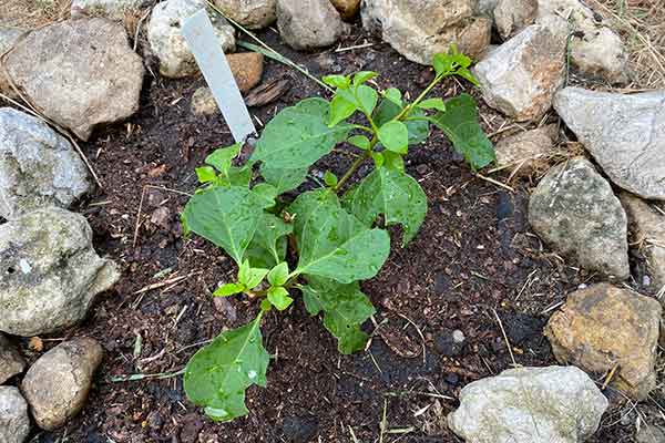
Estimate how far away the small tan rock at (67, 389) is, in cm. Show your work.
Edge pixels: (30, 407), (102, 348)
Real size ≈ 8.4 cm
Apparent size = √((102 - 30)² + (407 - 348)²) = 93 px
Focal length ≈ 670 px
Distance = focal length × real size / apparent size = 670 × 8.4 / 93 = 60.5 cm
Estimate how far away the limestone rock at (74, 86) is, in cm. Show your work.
Edge pixels: (21, 92), (126, 33)
Real size ≈ 14.2 cm
Apparent size = √((126 - 21)² + (92 - 33)²) = 120 px
Distance = focal length × real size / apparent size = 670 × 14.2 / 120 = 79.3 cm
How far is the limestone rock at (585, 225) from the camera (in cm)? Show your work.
Edge pixels: (541, 178), (629, 274)
Real size ≈ 13.3 cm
Apparent size = √((629 - 541)² + (274 - 178)²) = 130 px
Distance = focal length × real size / apparent size = 670 × 13.3 / 130 = 68.5 cm
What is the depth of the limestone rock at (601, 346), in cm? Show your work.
Edge pixels: (545, 326), (656, 383)
Real size ≈ 11.8 cm
Apparent size = √((656 - 545)² + (383 - 326)²) = 125 px
Distance = focal length × real size / apparent size = 670 × 11.8 / 125 = 63.2 cm
